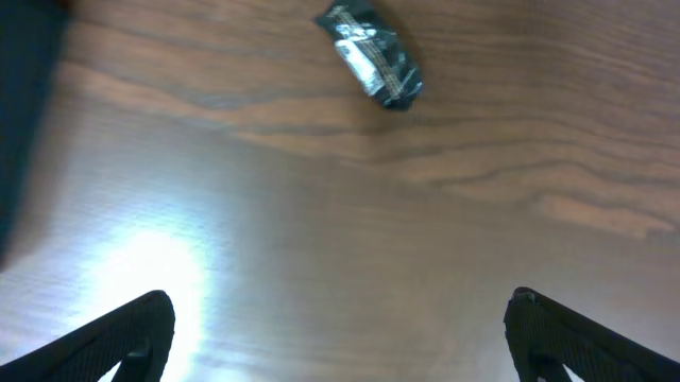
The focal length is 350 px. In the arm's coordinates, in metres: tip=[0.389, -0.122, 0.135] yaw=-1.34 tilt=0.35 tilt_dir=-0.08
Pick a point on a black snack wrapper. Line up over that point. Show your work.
Black snack wrapper: pixel (369, 47)
Spot straight below the gripper: (314, 219)
Gap right in the picture ≈ 0.032 m
Gap up in the picture ≈ 0.112 m
Picture right, in the arm's axes = (cos(yaw), sin(yaw)) = (cos(-1.34), sin(-1.34)) = (0.229, -0.973)
Picture up, in the arm's axes = (-sin(yaw), cos(yaw)) = (0.973, 0.229)
Move = gap right × picture right + gap up × picture up = 0.032 × (0.229, -0.973) + 0.112 × (0.973, 0.229) = (0.116, -0.005) m
Goal = tip + move = (0.389, -0.122) + (0.116, -0.005) = (0.505, -0.127) m
Distance to move = √(0.116² + (-0.005)²) = 0.116 m
Already lined up (within 0.02 m)? 0.116 ≥ 0.02, so no
